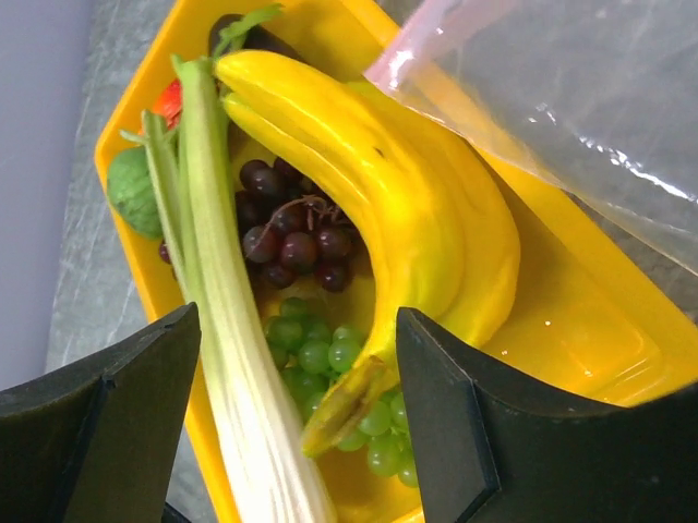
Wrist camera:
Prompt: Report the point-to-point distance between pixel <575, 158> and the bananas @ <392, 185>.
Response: The estimated distance from the bananas @ <392, 185> to pixel <575, 158> is 0.096 m.

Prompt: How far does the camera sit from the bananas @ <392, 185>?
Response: The z-distance from the camera to the bananas @ <392, 185> is 0.201 m.

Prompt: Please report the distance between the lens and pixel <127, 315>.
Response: The camera is separated from pixel <127, 315> by 0.458 m.

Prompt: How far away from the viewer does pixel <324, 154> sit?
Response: Relative to the camera, pixel <324, 154> sits at a depth of 0.227 m.

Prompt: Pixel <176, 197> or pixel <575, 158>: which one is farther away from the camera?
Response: Of the two, pixel <176, 197> and pixel <575, 158>, the farther is pixel <176, 197>.

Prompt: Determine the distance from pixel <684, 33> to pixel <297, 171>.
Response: distance from pixel <684, 33> to pixel <297, 171> is roughly 0.190 m

